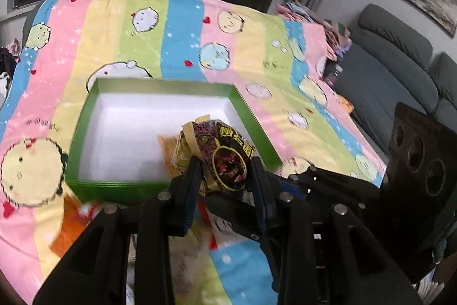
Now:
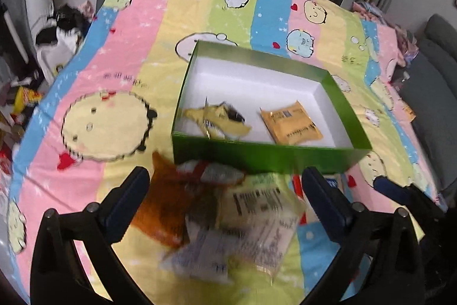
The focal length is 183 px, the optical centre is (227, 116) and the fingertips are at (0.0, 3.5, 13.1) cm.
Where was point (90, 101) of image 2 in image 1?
[17, 150]
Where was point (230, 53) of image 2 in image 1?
[130, 85]
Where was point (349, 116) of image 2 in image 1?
[255, 127]
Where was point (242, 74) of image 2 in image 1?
[146, 103]
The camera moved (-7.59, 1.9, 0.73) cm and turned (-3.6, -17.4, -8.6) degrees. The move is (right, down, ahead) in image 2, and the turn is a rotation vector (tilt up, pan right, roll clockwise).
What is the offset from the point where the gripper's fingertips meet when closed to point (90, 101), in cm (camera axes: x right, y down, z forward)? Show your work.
Same point in image 1: (17, 150)
Lens distortion: too large to triangulate
Depth by eye ~ 22.5 cm
Right of the camera ~ -21.5 cm
Down from the camera ~ -2.3 cm
From the fingertips = (right, down, depth) - fingertips = (-21.5, -2.3, 22.5) - (0.0, 3.5, 13.1) = (-21.5, -5.8, 9.4) cm
Between the fingers? no
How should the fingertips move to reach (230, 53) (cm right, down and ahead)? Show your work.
Same point in image 1: (130, 85)
Lens distortion: too large to triangulate
Depth by eye ~ 30.5 cm
Right of the camera ~ 0.4 cm
Down from the camera ~ -11.0 cm
From the fingertips = (right, down, depth) - fingertips = (0.4, -11.0, 30.5) - (0.0, 3.5, 13.1) = (0.4, -14.5, 17.4) cm
Between the fingers? no
